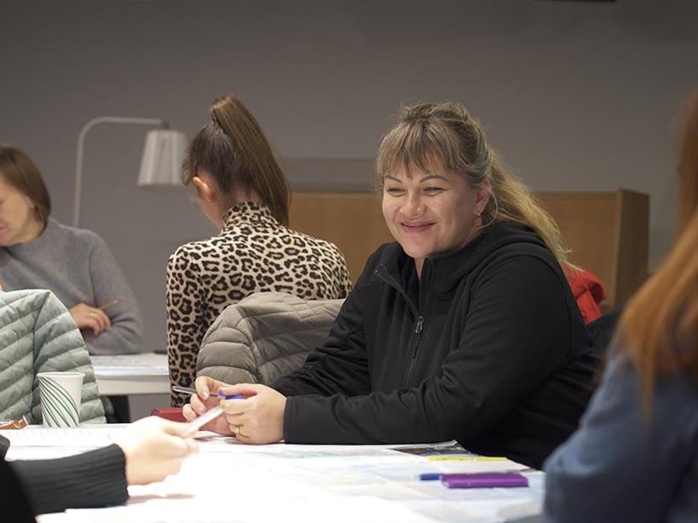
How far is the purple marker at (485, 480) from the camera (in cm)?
269.8
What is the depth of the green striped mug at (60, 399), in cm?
397.4
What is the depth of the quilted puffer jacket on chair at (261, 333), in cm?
444.5
